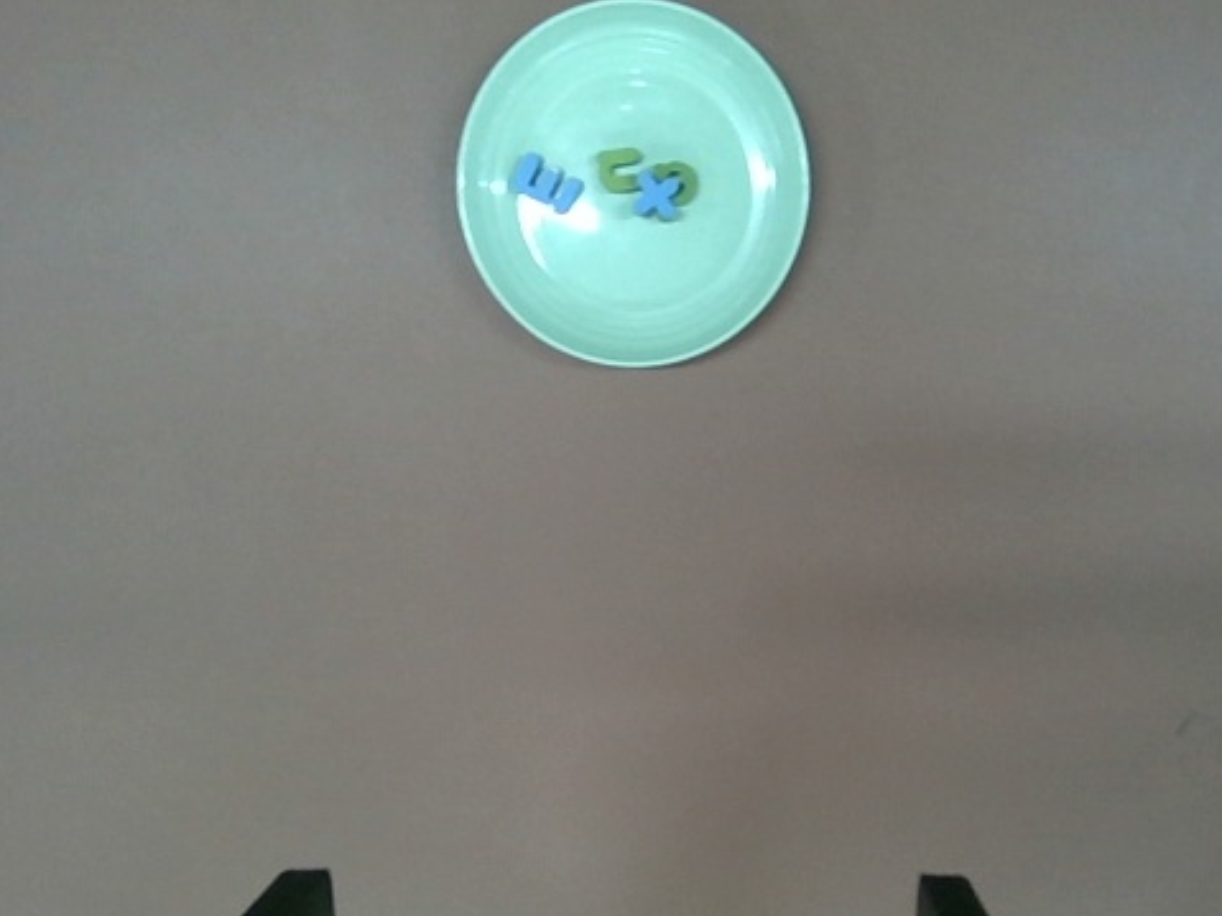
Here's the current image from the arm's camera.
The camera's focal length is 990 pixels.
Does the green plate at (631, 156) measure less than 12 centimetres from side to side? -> no
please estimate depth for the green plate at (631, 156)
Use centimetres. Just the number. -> 57.5
